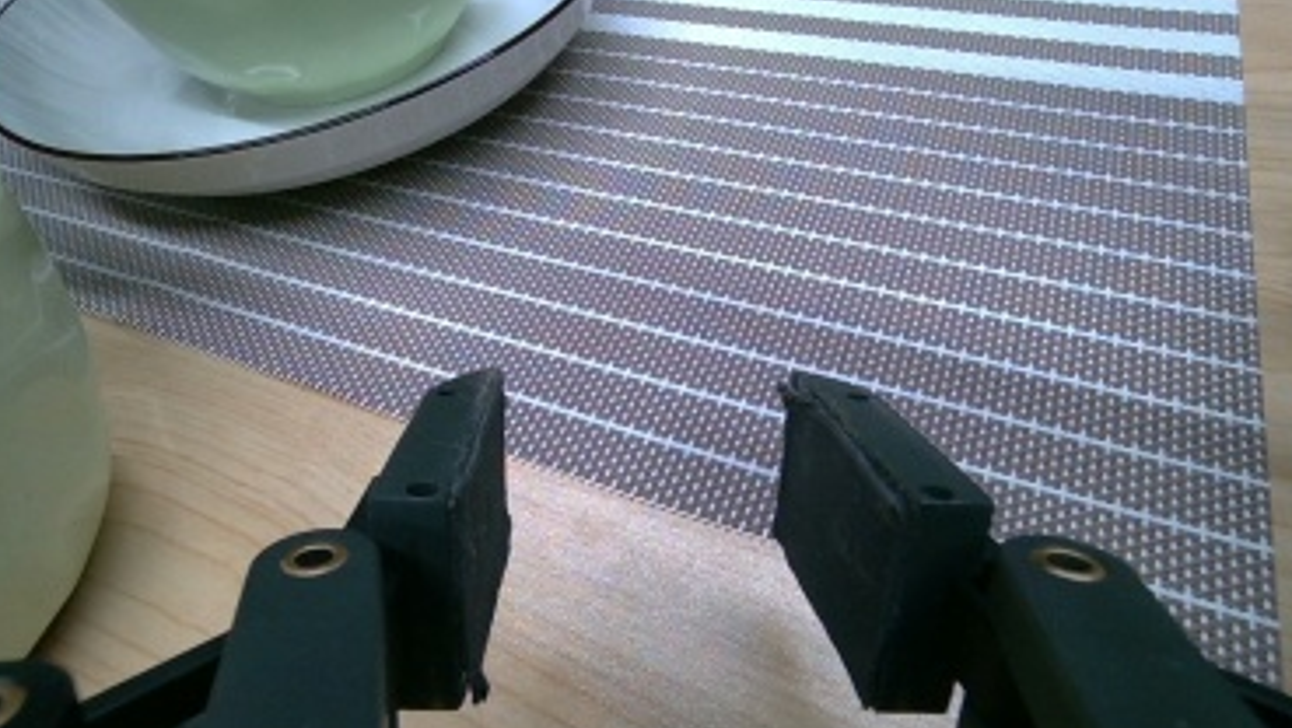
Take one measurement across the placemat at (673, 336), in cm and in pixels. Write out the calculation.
Physical size ~ 22.6 cm
Endpoints: (159, 336), (1255, 336)
Apparent size = 1255 - 159 = 1096 px
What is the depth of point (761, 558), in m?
0.126
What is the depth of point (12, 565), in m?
0.108
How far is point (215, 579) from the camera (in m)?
0.135
